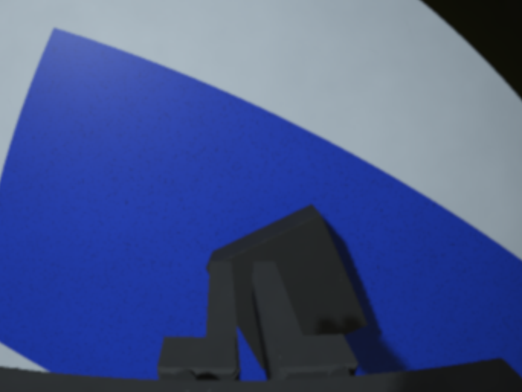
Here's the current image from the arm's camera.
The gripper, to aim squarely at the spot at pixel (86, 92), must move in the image up.
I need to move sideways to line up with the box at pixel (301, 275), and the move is 0.045 metres right.
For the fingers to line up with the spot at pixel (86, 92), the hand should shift 0.112 metres left.
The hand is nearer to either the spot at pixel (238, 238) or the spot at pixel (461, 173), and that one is the spot at pixel (238, 238).
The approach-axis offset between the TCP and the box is 0.085 metres.
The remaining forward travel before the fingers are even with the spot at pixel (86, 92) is 0.149 metres.
